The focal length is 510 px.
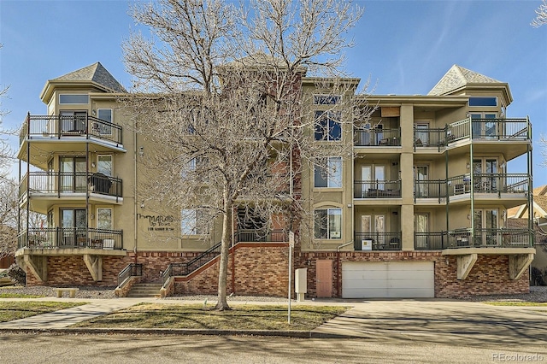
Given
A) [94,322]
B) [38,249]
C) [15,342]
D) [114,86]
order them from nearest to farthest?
[15,342] → [94,322] → [38,249] → [114,86]

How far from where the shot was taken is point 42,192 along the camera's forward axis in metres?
24.6

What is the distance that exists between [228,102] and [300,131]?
8.43 ft

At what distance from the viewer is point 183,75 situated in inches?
672

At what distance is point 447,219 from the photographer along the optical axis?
25.7m

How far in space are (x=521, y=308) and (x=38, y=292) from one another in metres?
20.8

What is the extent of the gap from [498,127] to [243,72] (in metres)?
15.0

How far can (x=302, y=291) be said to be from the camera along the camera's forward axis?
15664mm

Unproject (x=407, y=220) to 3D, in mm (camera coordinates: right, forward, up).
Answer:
(6909, 26109, -2009)

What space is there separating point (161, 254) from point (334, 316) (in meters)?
12.1

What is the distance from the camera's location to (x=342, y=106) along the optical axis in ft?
55.4

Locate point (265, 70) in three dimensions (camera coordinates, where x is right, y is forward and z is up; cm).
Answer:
(-28, 1716, 379)

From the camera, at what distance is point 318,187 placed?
26.3 metres

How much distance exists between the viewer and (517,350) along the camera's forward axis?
11.4 m

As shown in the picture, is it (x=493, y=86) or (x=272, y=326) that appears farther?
(x=493, y=86)

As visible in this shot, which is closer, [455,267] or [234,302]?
[234,302]

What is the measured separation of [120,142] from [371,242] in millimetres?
13938

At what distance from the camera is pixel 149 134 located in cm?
2419

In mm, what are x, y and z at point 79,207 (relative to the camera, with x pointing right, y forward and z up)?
(-10095, 26359, -1315)

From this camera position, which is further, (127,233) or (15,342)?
(127,233)

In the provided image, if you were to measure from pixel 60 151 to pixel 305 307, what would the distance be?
1590 centimetres

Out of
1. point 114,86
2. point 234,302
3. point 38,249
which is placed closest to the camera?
point 234,302

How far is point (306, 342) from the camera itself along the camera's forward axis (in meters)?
12.4
